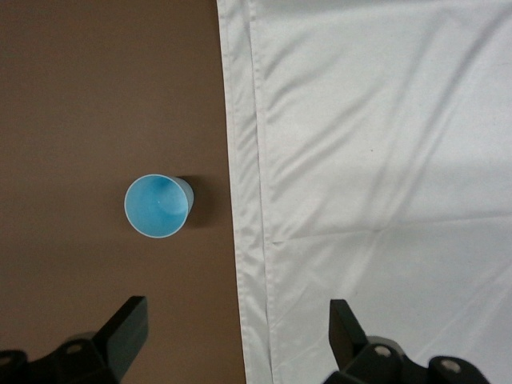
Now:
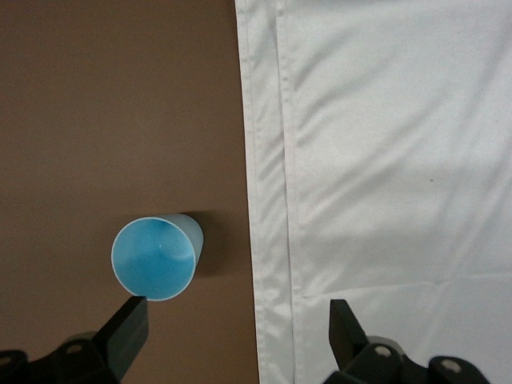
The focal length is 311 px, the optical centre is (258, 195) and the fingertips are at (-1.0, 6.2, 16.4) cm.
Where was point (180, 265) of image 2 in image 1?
[175, 217]
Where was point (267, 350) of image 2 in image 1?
[245, 286]
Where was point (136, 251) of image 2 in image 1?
[142, 204]
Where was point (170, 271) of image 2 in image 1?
[167, 220]
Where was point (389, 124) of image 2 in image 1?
[338, 106]
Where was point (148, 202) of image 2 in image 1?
[150, 167]
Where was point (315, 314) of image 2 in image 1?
[282, 256]
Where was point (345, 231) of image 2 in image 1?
[305, 190]
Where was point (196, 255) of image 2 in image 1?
[189, 208]
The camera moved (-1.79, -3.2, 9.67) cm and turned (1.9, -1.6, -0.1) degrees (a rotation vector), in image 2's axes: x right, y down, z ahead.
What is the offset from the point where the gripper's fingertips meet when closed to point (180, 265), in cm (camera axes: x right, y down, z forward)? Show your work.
Match in image 1: (175, 217)
Lens distortion: small
With the camera's turn undone = (175, 217) rotated by (-1.9, 1.6, 0.1) degrees = (184, 227)
Parallax in y = 227 - 265 = -38 px
Pixels from centre = 227 - 195 = 32 px
Depth = (focal length * move down - pixels from centre * move ahead) / parallax = (311 * (-3.2) - 32 * 9.67) / (-38) = (-995.2 - 309.44) / (-38) = -1304.64 / (-38) = 34.3 cm
Right of the camera = (x - centre x) * depth / focal length = (180 - 258) * 34.3 / 311 = -8.6 cm
Down from the camera = (y - centre y) * depth / focal length = (265 - 195) * 34.3 / 311 = 7.7 cm
Offset = (right, down, depth) - fingertips = (-8.6, 7.7, 34.3) - (-1.0, 6.2, 16.4) = (-7.6, 1.5, 17.9) cm
Would closing now pinch that exact spot? no
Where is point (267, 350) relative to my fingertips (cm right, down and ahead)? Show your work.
Match in image 1: (245, 286)
Lens distortion: small
With the camera's turn undone = (245, 286) rotated by (-1.9, 1.6, 0.1) degrees = (253, 297)
Parallax in y = 297 - 350 = -53 px
Pixels from centre = 297 - 195 = 102 px
Depth = (focal length * move down - pixels from centre * move ahead) / parallax = (311 * (-3.2) - 102 * 9.67) / (-53) = (-995.2 - 986.34) / (-53) = -1981.54 / (-53) = 37.4 cm
Right of the camera: about 1.1 cm
Down from the camera: about 18.8 cm
Offset = (right, down, depth) - fingertips = (1.1, 18.8, 37.4) - (-1.0, 6.2, 16.4) = (2.1, 12.6, 21.0) cm
Would closing now pinch that exact spot? no
